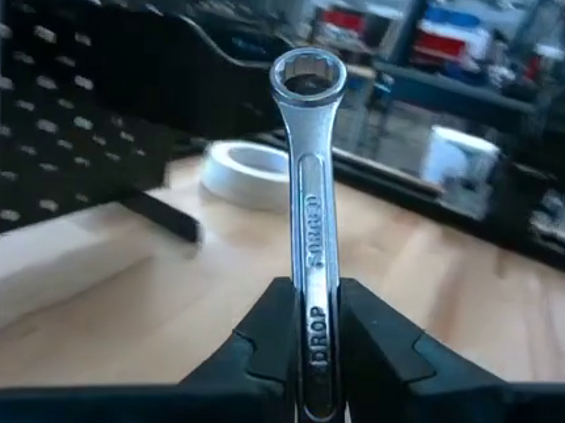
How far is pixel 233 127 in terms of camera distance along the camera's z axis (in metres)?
0.22

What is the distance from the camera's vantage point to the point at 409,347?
6.8 cm

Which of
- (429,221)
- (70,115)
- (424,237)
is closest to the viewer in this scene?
(70,115)

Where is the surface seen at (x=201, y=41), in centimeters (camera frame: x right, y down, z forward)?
(-3.7, -7.7, 19.4)

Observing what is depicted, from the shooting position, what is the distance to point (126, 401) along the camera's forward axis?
3.4cm

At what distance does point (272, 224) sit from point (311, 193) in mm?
296

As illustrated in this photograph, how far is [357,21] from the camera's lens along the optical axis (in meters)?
4.54

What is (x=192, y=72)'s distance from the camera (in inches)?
7.98

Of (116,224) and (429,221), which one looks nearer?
(116,224)

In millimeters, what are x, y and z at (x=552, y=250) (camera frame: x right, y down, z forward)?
(306, 45, 479)

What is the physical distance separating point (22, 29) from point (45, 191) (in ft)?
0.32

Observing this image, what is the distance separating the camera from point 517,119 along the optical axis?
2.916ft

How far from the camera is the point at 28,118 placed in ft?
0.77

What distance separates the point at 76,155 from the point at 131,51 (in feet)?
0.30

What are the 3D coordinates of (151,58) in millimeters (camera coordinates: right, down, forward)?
(-66, -77, 213)

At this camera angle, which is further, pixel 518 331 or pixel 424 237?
pixel 424 237

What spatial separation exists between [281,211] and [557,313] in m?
0.27

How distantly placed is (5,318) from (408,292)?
0.923ft

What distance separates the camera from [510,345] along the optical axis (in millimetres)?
313

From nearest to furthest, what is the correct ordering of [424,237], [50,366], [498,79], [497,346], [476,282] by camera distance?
[50,366]
[497,346]
[476,282]
[424,237]
[498,79]

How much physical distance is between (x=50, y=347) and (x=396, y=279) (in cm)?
26.4

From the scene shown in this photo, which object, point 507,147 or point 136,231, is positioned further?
point 507,147

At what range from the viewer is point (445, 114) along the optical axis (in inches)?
37.77
